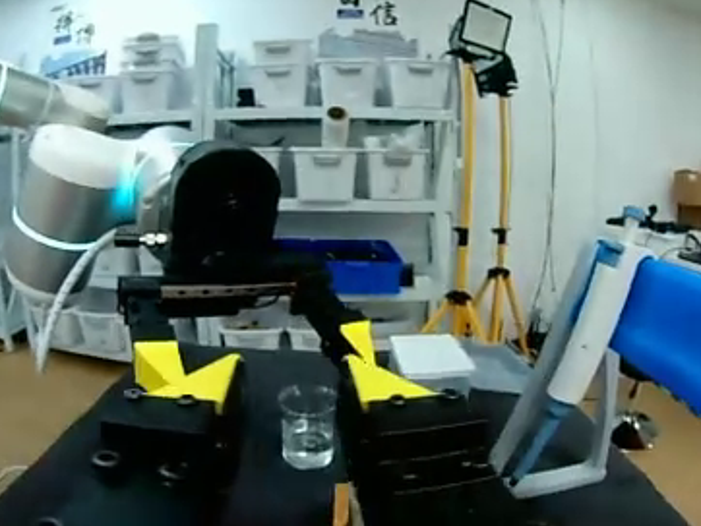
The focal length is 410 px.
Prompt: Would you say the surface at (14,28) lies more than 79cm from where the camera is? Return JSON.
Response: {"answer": true}

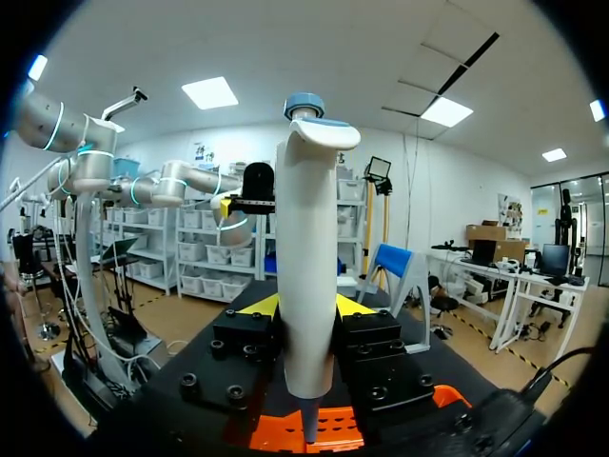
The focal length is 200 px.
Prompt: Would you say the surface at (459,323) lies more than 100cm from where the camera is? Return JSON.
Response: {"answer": true}

